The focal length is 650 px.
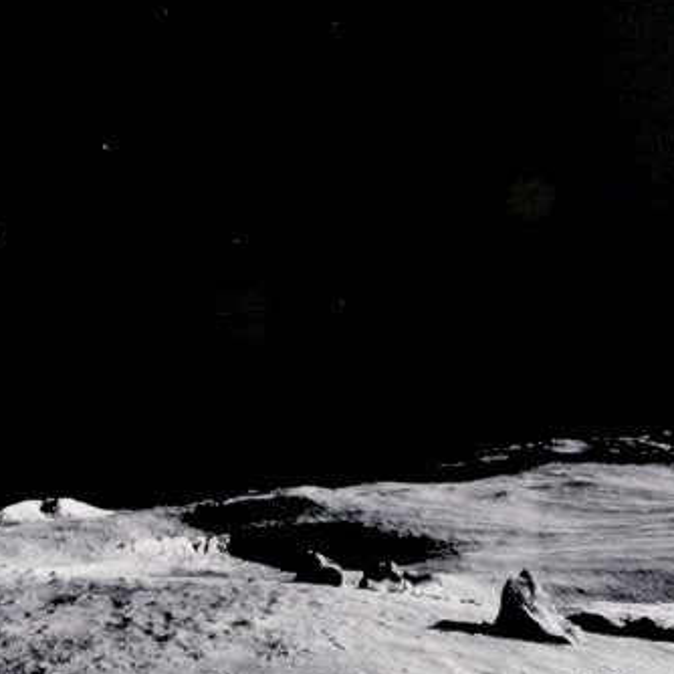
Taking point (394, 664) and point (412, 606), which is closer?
point (394, 664)

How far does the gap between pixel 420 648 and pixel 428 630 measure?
4422 millimetres

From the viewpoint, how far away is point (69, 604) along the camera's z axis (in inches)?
1535

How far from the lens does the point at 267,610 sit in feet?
102

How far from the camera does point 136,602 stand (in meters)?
36.9

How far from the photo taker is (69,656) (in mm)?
25547

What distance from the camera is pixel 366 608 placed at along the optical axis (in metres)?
32.6

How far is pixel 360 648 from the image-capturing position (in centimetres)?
2281

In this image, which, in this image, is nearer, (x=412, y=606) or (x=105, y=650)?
(x=105, y=650)

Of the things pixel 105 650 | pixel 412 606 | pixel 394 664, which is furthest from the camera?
pixel 412 606

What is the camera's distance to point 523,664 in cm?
2235

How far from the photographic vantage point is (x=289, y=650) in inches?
893

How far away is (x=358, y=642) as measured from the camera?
23.7 meters

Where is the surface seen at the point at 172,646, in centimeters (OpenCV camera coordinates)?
(-531, 1056, 2482)

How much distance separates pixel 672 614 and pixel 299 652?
2975 cm

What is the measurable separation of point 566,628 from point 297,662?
1417 cm

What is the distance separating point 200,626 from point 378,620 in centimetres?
712

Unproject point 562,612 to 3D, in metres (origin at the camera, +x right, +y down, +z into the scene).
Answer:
(14.51, 17.13, 41.54)

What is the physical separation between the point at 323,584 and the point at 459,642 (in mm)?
23134

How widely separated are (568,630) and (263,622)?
13074 mm

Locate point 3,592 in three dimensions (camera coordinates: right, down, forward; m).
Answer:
(-19.69, 15.26, 44.64)

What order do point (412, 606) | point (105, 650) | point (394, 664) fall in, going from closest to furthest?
1. point (394, 664)
2. point (105, 650)
3. point (412, 606)
